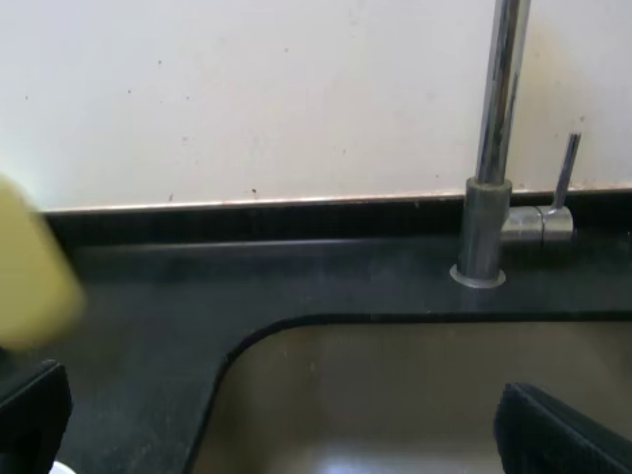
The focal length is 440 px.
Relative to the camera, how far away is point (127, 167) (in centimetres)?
54.5

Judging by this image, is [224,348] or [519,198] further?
[519,198]

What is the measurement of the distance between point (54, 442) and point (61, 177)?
0.554 m

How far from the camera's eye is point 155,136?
0.527 metres

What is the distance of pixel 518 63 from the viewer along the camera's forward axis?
0.371 m

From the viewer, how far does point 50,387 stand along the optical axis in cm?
8.6

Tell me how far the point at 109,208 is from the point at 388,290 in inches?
14.82

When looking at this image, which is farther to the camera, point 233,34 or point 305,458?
point 233,34

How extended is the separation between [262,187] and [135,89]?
7.44 inches

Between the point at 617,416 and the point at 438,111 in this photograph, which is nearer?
the point at 617,416

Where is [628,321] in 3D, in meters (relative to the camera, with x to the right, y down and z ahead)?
(0.261, 0.071, 0.385)

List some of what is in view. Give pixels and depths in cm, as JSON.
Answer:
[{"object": "faucet", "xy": [500, 129], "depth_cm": 38.9}]

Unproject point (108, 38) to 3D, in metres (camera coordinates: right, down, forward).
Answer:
(-0.234, -0.224, 0.479)

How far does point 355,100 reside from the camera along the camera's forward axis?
50.6 centimetres

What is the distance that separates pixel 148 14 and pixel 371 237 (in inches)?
13.94

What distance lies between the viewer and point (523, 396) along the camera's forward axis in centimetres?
9.1

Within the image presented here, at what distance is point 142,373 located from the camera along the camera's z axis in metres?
0.347

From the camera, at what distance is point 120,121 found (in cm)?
52.1
